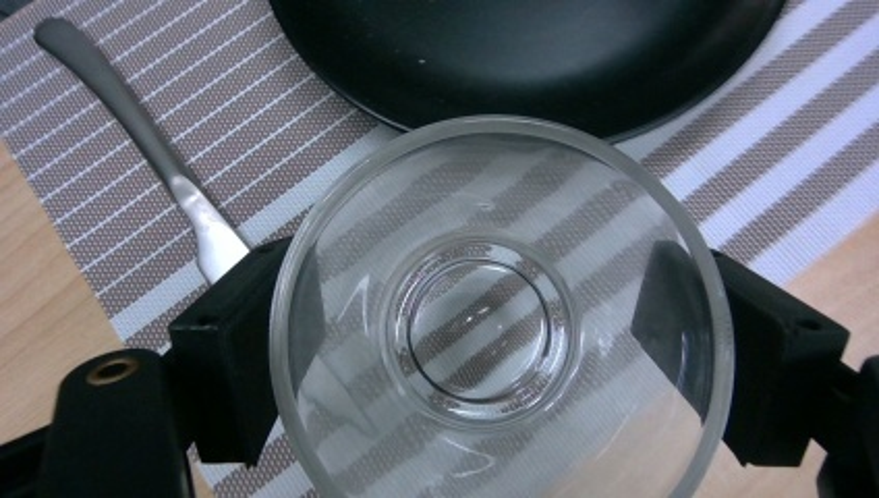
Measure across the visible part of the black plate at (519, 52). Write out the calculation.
True span ≈ 15.1 cm
Edge pixels: (314, 71), (734, 71)
Span in pixels = 734 - 314 = 420 px
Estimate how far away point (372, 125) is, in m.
0.188
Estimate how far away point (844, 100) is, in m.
0.179
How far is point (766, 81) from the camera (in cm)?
18.2
